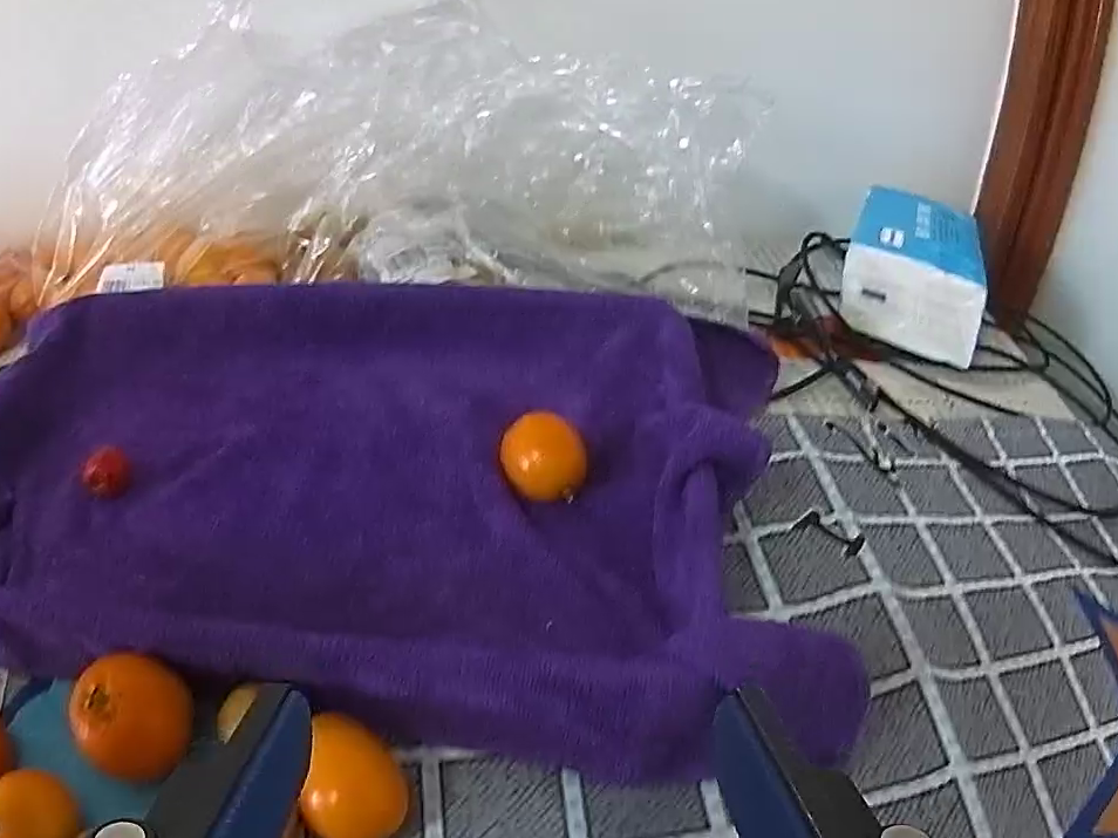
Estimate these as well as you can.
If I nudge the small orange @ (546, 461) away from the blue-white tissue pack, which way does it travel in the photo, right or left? left
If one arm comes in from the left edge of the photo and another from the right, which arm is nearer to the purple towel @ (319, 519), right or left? left
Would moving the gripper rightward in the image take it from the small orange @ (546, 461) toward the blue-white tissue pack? yes
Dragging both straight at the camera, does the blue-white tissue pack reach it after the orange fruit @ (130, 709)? yes
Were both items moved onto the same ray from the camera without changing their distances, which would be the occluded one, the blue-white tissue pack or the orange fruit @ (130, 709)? the blue-white tissue pack
